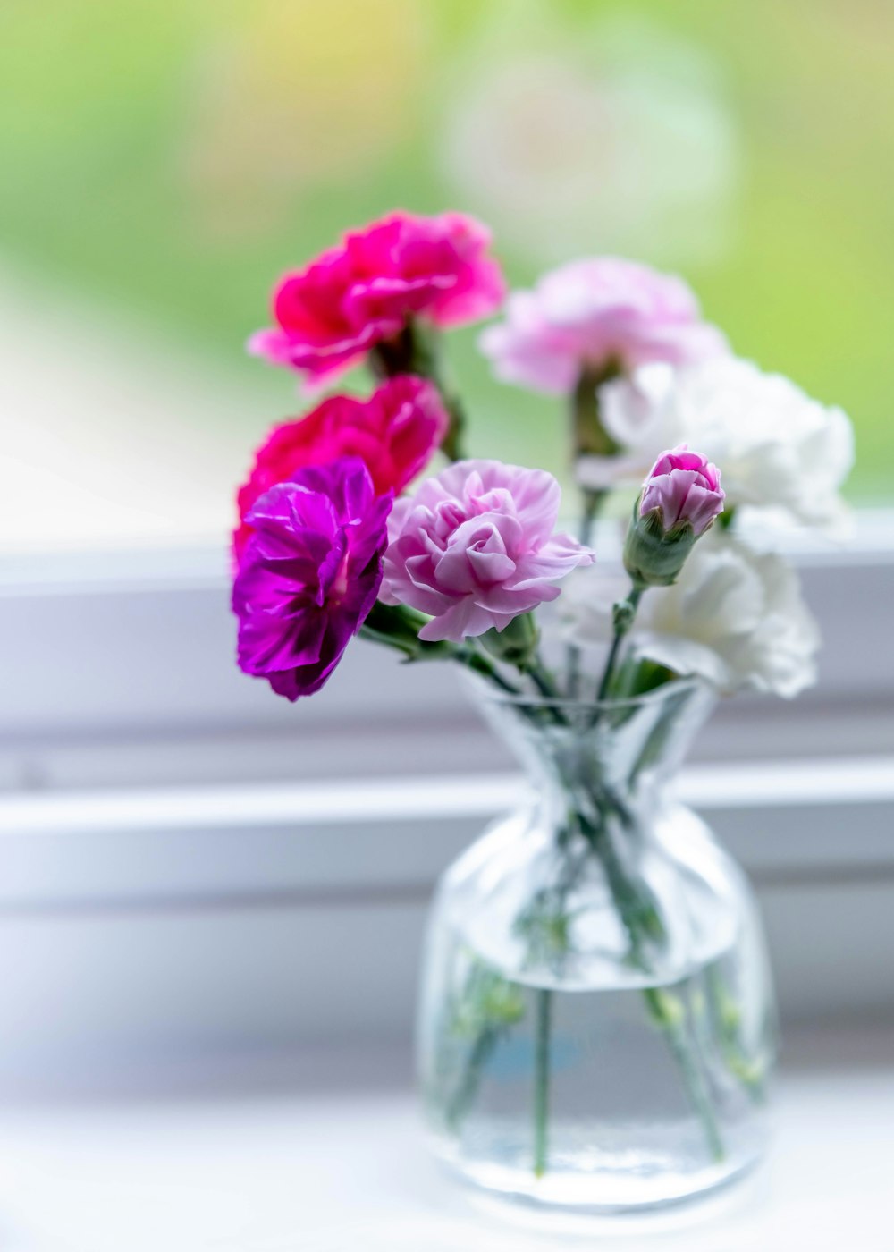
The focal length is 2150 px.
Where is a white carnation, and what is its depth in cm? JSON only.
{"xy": [734, 435], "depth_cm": 45.2}
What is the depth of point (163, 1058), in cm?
56.3
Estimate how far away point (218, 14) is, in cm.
60.4
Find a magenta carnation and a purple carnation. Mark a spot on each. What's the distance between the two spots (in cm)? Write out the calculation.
Magenta carnation: at (380, 291), depth: about 45.0 cm
Purple carnation: at (308, 575), depth: about 40.3 cm
Gap in the image plane: about 6.1 cm
Depth gap = 45.0 - 40.3 = 4.7 cm
Total distance = sqrt(gap in the image plane^2 + depth gap^2) = sqrt(6.1^2 + 4.7^2) = 7.7 cm
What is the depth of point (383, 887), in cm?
56.4
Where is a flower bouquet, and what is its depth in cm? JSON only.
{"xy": [563, 672], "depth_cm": 48.7}
